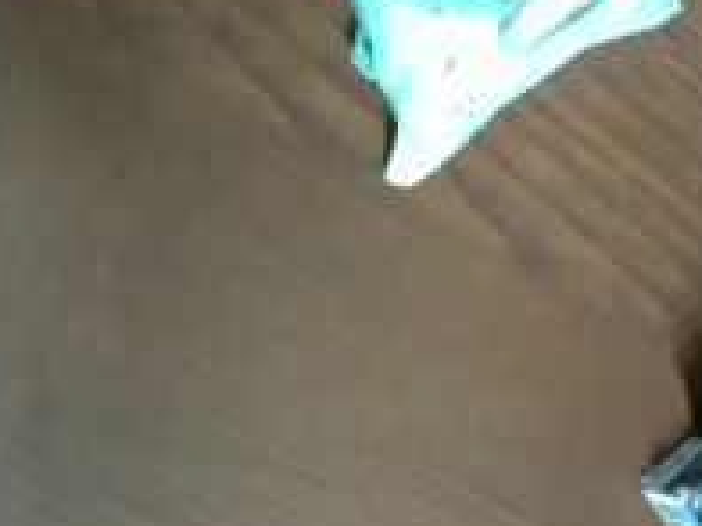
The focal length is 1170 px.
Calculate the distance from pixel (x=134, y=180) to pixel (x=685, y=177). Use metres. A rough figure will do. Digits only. 0.20
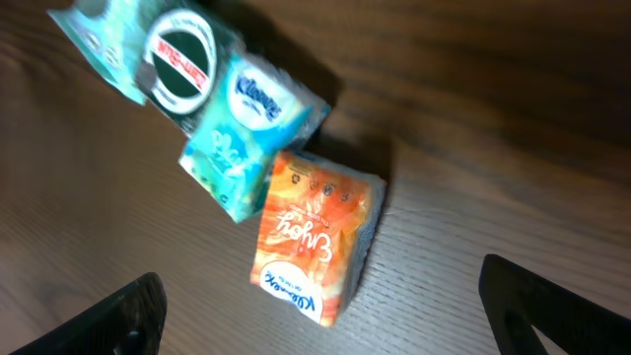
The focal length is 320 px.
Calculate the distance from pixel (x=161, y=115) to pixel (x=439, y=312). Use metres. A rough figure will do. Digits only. 0.21
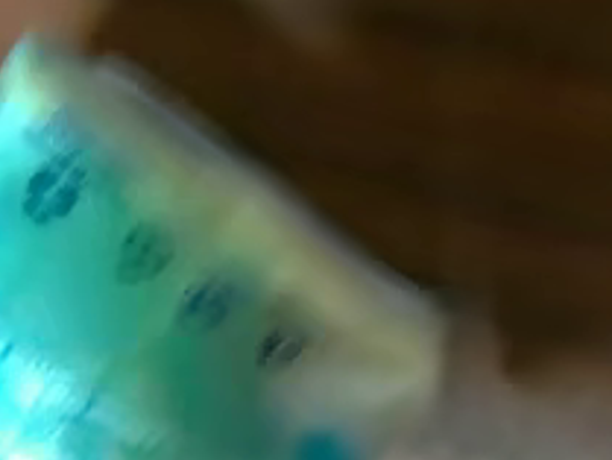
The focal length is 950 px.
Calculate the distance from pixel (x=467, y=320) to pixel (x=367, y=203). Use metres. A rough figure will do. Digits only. 0.02
